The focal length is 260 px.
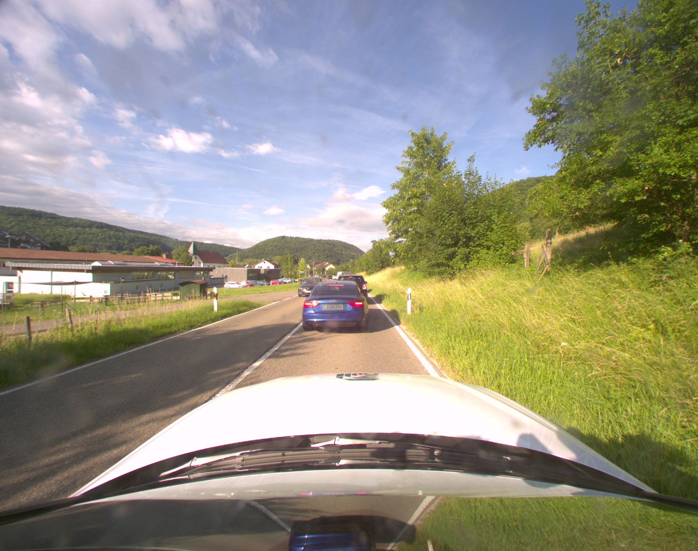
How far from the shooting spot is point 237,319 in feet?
30.6

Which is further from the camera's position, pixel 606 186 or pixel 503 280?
pixel 503 280

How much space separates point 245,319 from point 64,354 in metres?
4.88

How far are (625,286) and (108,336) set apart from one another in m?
11.1

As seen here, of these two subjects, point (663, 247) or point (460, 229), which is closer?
point (663, 247)

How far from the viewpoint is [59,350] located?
4.77 metres

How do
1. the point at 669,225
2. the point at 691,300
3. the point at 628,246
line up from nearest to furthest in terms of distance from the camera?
the point at 691,300, the point at 669,225, the point at 628,246

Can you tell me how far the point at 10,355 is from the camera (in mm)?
4047

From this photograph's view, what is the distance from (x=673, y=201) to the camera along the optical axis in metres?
5.37

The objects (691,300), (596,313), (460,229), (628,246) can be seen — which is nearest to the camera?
(691,300)

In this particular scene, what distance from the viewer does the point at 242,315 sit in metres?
10.3

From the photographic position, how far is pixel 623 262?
7.01 metres

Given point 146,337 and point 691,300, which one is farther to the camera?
point 146,337

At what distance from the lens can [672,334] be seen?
384cm

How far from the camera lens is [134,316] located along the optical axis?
8.47 metres

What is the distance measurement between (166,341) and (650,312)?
943 centimetres

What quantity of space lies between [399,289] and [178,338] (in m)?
14.9

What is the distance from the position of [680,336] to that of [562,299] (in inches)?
107

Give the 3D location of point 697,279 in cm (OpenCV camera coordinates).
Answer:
(644, 11, 490)

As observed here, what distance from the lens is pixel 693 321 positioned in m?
3.73

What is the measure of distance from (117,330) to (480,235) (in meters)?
16.5

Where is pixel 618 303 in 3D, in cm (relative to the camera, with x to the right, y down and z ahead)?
(444, 48, 438)

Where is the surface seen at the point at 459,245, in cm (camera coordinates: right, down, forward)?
(698, -185, 1731)
